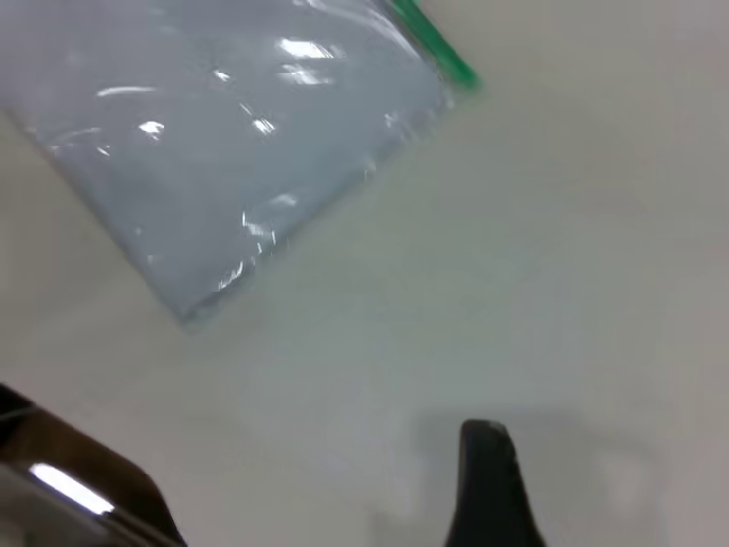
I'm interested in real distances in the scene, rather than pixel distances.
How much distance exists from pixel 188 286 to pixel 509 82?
9.51 inches

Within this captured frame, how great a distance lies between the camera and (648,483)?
0.396 m

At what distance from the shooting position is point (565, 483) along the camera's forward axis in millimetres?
398

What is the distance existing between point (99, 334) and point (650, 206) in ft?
1.137

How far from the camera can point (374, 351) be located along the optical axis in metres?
0.418

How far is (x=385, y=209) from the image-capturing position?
0.434m

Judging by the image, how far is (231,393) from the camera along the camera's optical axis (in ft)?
1.368

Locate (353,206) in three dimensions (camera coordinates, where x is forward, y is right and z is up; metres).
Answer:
(0.435, -0.003, 0.046)

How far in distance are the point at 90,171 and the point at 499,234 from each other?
26.3 centimetres

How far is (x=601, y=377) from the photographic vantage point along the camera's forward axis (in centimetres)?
40.9

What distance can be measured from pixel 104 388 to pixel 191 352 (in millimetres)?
56

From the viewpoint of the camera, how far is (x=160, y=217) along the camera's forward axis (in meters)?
0.439

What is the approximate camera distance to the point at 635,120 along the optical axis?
439mm

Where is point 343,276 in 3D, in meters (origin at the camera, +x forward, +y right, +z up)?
(0.427, -0.009, 0.002)
